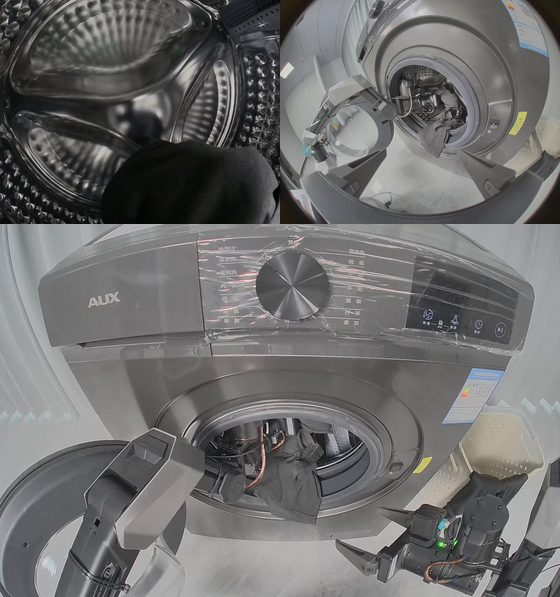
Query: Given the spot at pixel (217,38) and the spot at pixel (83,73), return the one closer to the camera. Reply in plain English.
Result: The spot at pixel (83,73) is nearer the lens.
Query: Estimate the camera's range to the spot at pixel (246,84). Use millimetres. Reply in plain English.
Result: The camera is 190 millimeters from the spot at pixel (246,84).
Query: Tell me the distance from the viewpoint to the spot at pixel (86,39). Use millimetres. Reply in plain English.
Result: The camera is 127 millimeters from the spot at pixel (86,39).
